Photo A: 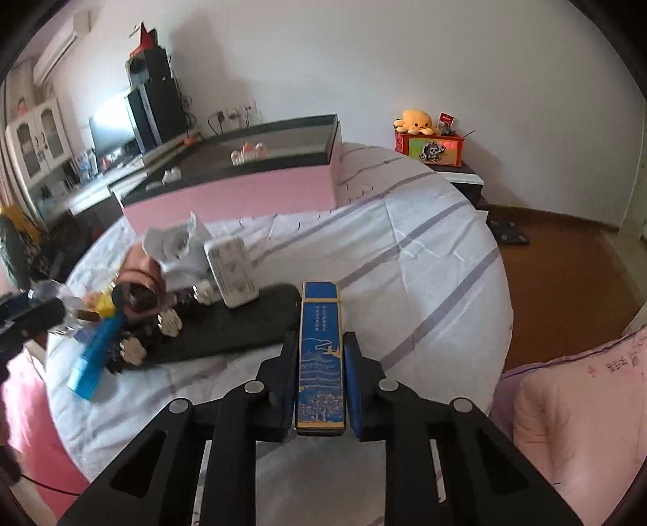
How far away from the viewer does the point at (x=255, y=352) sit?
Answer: The point at (x=255, y=352) sits about 0.135 meters away.
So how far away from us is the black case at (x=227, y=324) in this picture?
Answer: 0.143 meters, roughly.
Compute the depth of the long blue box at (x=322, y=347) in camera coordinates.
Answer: About 0.104 meters from the camera.
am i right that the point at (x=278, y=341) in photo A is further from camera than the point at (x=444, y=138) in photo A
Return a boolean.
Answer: false
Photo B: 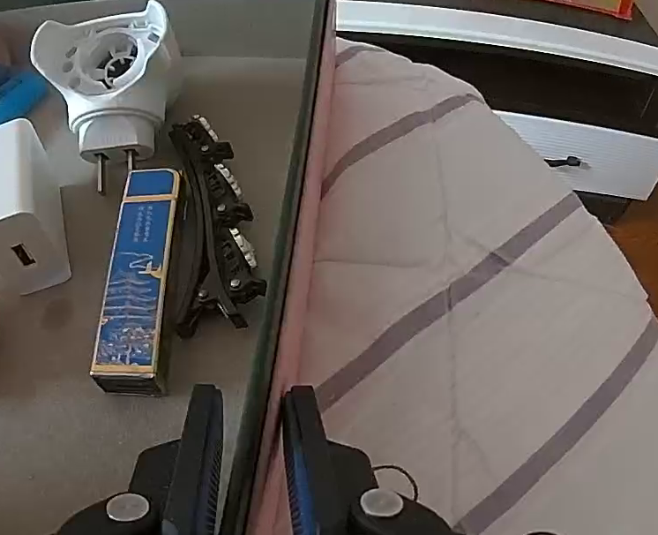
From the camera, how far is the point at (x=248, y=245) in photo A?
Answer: The camera is 0.211 meters from the point at (x=248, y=245) in photo A.
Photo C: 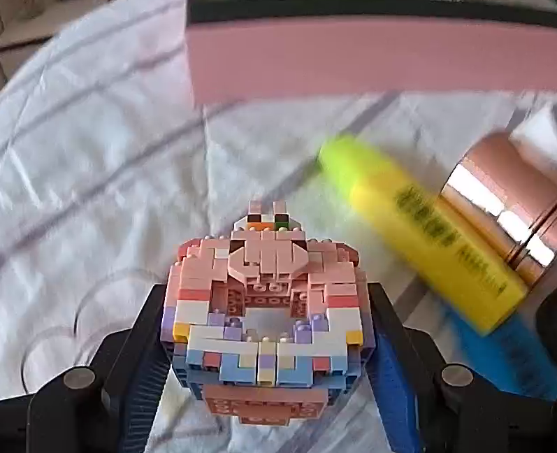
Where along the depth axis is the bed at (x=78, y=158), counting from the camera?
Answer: Close to 0.186 meters.
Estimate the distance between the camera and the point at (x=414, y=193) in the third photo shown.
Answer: Estimated at 0.155 meters.
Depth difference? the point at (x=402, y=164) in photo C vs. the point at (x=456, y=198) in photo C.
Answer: by 0.041 meters
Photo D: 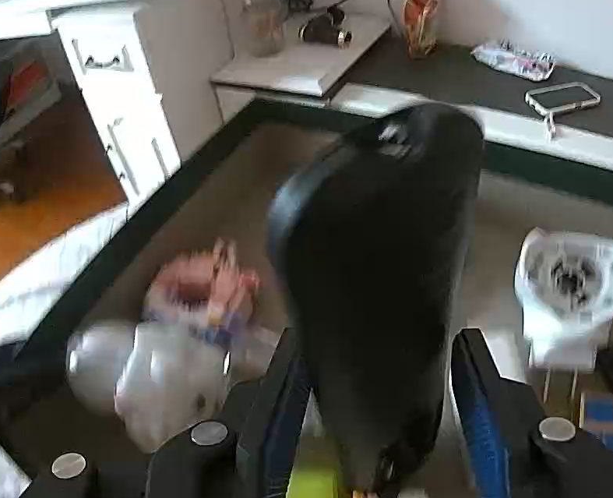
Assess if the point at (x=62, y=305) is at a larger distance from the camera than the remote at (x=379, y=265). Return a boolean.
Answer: true
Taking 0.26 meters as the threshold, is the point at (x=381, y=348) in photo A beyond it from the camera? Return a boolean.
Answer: false
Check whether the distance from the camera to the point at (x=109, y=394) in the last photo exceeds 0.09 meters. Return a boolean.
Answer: true
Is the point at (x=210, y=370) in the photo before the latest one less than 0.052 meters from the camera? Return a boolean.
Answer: false
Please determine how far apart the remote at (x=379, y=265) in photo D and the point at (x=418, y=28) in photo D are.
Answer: About 1.074 meters.
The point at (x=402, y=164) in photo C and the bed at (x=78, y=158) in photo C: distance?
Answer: The distance is about 0.152 meters.
